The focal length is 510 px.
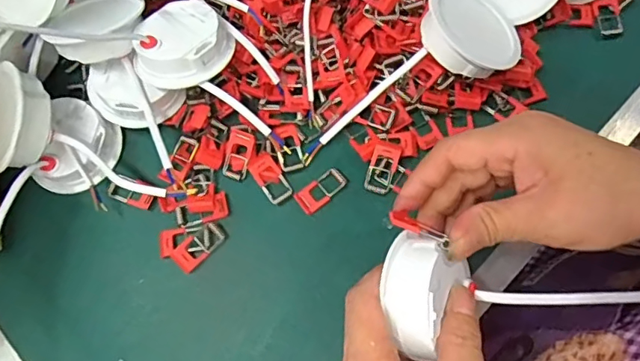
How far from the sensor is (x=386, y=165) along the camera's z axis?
0.356m

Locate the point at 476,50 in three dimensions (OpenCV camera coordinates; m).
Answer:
(0.101, -0.083, 0.327)

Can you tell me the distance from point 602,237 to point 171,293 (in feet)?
0.851

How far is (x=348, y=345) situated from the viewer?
232 mm

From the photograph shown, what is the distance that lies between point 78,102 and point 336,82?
0.186 m

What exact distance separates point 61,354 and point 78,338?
0.55 inches

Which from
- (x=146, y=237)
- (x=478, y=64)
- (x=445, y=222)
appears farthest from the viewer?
(x=146, y=237)

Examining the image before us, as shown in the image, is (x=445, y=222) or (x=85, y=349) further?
(x=85, y=349)

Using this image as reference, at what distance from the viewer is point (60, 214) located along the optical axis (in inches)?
14.48

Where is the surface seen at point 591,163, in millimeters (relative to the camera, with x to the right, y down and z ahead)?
(125, -8, 236)

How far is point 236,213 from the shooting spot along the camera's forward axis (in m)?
0.355

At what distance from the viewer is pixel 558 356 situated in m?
0.331

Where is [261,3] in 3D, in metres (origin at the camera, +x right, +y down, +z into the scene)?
(-0.045, -0.134, 0.387)

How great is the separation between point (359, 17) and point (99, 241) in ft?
0.809

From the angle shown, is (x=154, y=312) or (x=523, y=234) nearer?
(x=523, y=234)

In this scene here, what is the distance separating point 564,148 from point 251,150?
202 millimetres

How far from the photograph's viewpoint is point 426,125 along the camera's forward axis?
36.7cm

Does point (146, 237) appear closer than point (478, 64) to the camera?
No

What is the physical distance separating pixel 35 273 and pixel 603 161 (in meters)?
0.359

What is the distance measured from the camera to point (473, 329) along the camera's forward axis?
240 millimetres

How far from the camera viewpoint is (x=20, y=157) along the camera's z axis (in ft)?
1.127

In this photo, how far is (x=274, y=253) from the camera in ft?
1.126

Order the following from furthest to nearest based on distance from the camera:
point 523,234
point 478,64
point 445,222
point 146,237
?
point 146,237 → point 478,64 → point 445,222 → point 523,234
